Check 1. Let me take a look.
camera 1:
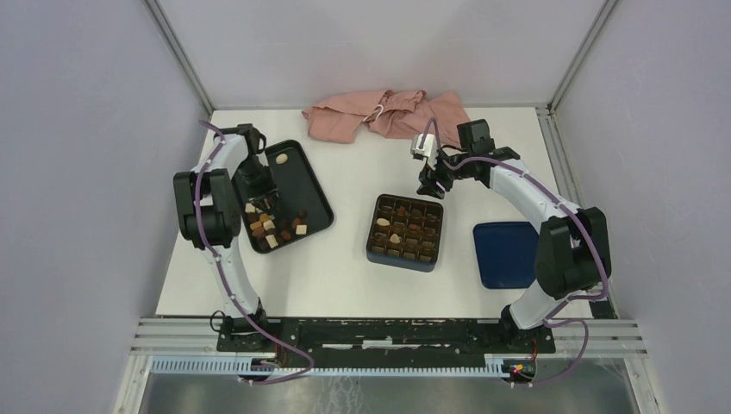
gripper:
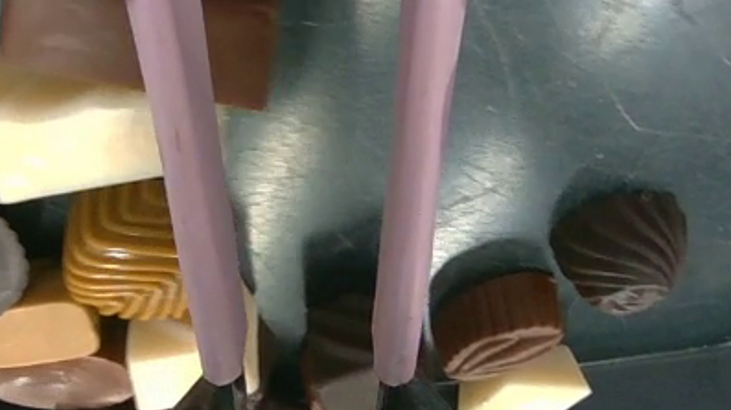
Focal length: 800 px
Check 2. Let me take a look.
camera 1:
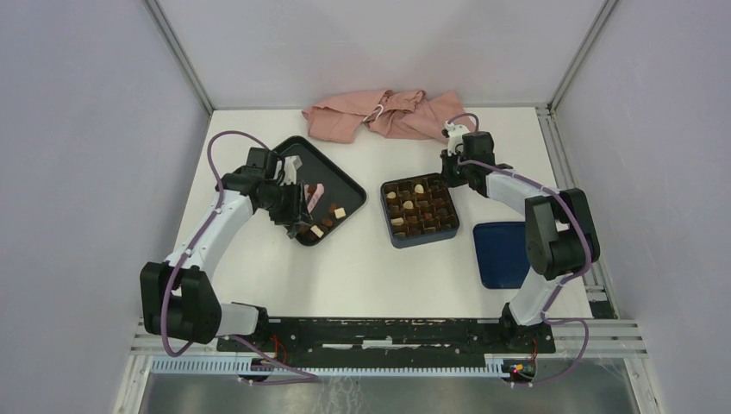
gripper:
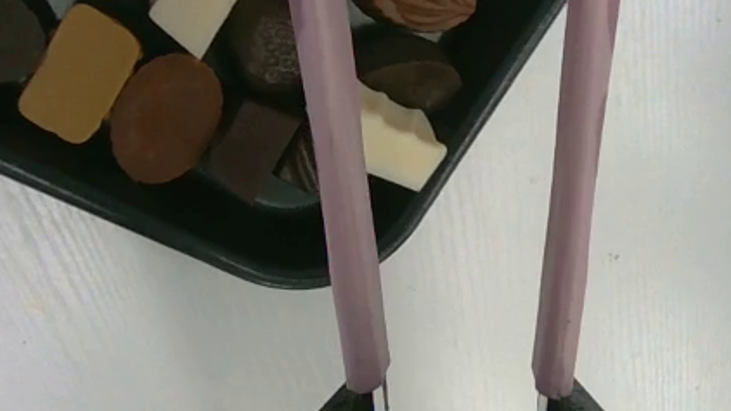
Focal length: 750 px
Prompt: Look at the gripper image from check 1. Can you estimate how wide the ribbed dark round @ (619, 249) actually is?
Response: 28 millimetres

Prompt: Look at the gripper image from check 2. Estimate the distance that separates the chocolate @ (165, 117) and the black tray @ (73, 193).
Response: 30 millimetres

